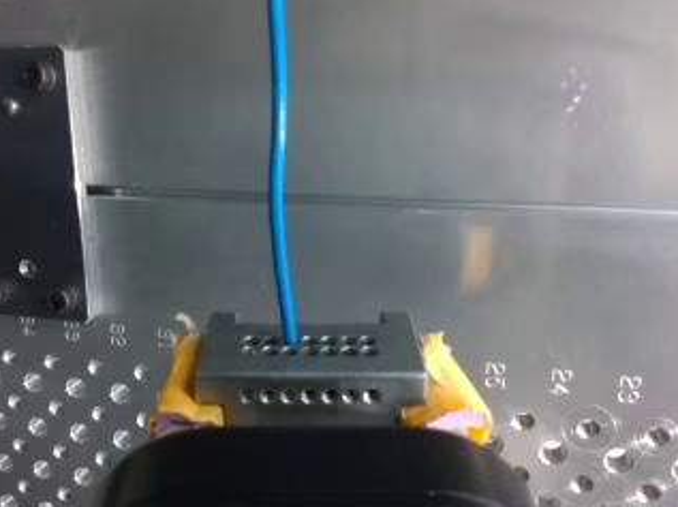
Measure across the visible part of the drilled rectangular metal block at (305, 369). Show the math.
True size ≈ 3.9 cm
Edges: (197, 369), (422, 369)
Size in pixels = 422 − 197 = 225 px
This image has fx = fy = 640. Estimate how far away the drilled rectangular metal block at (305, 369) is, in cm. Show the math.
Distance = focal length × true size / size in pixels = 640 × 3.9 / 225 = 11.1 cm
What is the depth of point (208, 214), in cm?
22.6
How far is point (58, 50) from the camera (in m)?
0.222
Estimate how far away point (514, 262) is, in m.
0.202
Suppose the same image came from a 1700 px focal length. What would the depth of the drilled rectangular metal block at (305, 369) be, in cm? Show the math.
Distance = focal length × true size / size in pixels = 1700 × 3.9 / 225 = 29.5 cm
